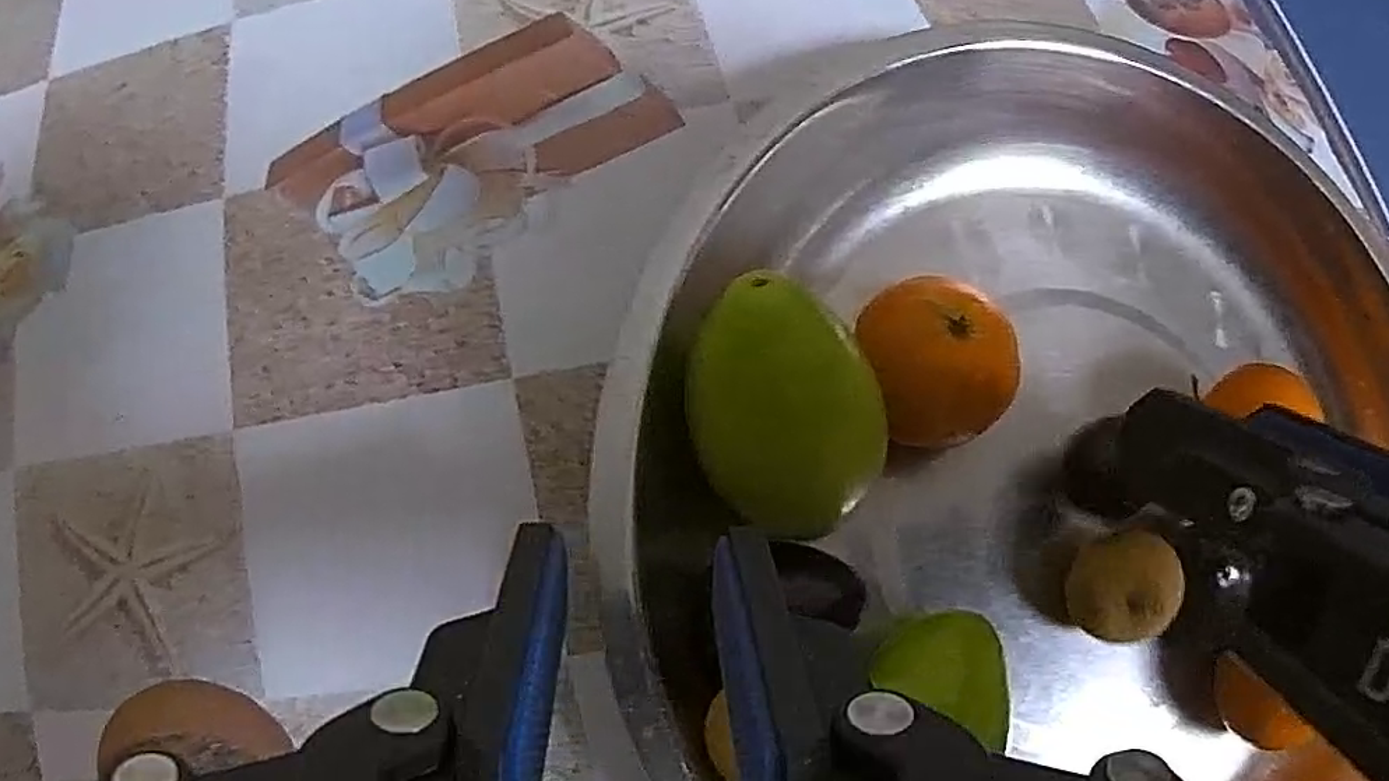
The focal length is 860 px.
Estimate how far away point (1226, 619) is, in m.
0.152
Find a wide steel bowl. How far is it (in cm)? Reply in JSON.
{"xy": [1146, 225], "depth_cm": 20.5}
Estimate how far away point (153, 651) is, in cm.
16.1
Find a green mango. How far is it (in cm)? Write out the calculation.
Location: (781, 396)
Endpoints: (700, 328), (862, 490)
Apparent span = √((862 − 700)² + (490 − 328)²) = 229 px
Actual span ≈ 4.2 cm
Depth = focal length × actual span ÷ apparent span = 860 × 4.2 ÷ 229 = 15.8 cm
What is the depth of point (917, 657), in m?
0.143
